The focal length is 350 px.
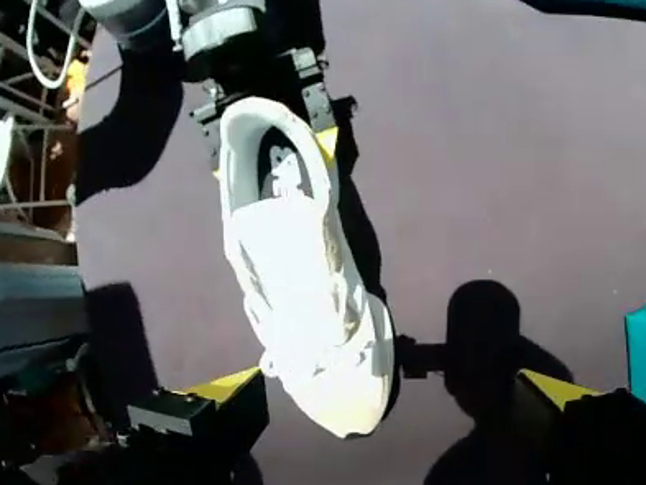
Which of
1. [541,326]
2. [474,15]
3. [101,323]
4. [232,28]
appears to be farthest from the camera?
[101,323]

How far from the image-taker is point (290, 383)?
250 millimetres

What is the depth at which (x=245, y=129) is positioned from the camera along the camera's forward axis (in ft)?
0.854

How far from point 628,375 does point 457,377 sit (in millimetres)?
212

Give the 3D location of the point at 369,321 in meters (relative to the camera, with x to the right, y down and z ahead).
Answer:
(0.034, 0.060, 0.258)

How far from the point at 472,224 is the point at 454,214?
20 millimetres

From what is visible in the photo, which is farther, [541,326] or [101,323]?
[101,323]

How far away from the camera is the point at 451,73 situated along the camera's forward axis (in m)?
0.318

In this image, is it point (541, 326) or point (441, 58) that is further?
point (441, 58)

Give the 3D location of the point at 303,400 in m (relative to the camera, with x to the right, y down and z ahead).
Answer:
(-0.019, 0.123, 0.253)

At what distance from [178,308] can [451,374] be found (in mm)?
293

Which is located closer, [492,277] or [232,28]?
[232,28]

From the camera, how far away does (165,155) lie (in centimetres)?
37.7

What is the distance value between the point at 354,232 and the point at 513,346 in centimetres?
19.1

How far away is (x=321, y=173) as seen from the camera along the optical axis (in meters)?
0.248

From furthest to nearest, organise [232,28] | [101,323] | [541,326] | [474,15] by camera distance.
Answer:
1. [101,323]
2. [474,15]
3. [541,326]
4. [232,28]

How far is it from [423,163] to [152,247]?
1.022 feet

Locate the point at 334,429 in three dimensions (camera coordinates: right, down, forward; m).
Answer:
(0.004, 0.154, 0.256)

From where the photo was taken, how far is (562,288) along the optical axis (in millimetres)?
280

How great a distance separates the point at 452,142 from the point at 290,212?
192 millimetres

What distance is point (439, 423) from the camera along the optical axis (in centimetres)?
29.5

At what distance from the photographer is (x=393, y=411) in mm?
305

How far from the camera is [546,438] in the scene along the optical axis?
0.237 ft
